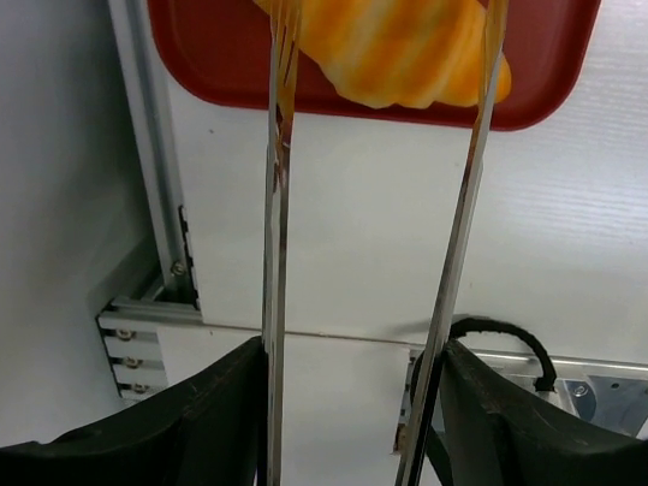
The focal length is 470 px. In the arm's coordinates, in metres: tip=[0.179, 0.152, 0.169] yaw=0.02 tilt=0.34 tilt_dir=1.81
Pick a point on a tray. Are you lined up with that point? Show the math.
Tray: at (212, 42)
Going straight down, the gripper lands at: (383, 180)
Error right in the picture ≈ -0.092 m
Error up in the picture ≈ 0.077 m
Picture right, in the arm's axes = (cos(yaw), sin(yaw)) = (cos(0.02), sin(0.02)) = (1.000, 0.020)
Picture up, in the arm's axes = (-sin(yaw), cos(yaw)) = (-0.020, 1.000)
Move = error right · picture right + error up · picture up = -0.092 · (1.000, 0.020) + 0.077 · (-0.020, 1.000) = (-0.094, 0.075) m
Target = tip + move = (0.179, 0.152) + (-0.094, 0.075) = (0.085, 0.227) m
Length of the move = √((-0.094)² + 0.075²) = 0.120 m
Lined up (within 0.02 m)? 0.120 ≥ 0.02, so no
